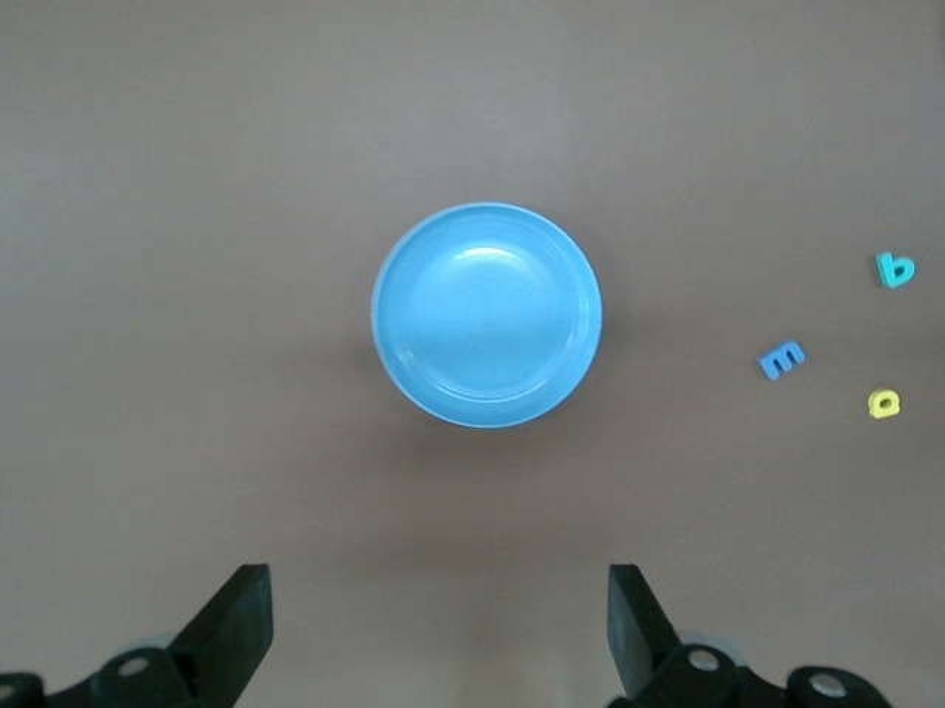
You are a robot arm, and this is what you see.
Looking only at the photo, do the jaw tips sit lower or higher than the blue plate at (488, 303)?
Lower
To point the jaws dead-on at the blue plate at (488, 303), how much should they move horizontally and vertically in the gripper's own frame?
Right by 19 millimeters, then up by 82 millimeters
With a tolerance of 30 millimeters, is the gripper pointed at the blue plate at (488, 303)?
No
